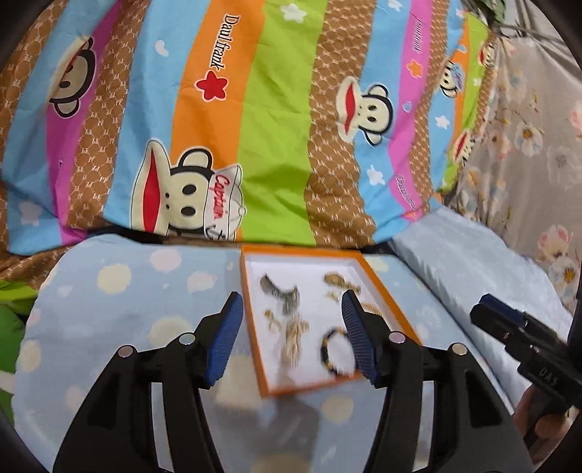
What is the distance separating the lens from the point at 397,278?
0.395 meters

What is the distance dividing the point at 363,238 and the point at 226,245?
278mm

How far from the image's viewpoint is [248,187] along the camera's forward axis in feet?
1.338

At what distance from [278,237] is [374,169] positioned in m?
0.318

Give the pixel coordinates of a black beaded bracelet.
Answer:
(332,351)

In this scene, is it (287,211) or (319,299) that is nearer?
(319,299)

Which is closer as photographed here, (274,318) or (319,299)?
(274,318)

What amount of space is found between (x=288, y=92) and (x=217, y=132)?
181mm

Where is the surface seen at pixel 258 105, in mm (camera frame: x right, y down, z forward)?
(-65, -259, 390)

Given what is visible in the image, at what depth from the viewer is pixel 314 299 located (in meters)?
0.299

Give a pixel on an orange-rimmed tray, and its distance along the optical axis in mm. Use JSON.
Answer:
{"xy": [394, 310], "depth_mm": 287}

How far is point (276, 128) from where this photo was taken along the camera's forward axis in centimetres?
40.9

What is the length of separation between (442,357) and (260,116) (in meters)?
0.451

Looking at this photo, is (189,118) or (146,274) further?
(189,118)

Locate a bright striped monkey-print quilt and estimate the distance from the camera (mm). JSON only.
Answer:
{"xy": [272, 127], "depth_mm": 405}

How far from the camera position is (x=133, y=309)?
0.198 m

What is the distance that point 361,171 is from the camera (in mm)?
511

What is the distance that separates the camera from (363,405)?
178 mm

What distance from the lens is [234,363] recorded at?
193 mm

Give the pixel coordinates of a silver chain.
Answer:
(282, 293)

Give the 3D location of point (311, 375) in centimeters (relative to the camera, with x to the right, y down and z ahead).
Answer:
(2.2, 14.6, 20.1)
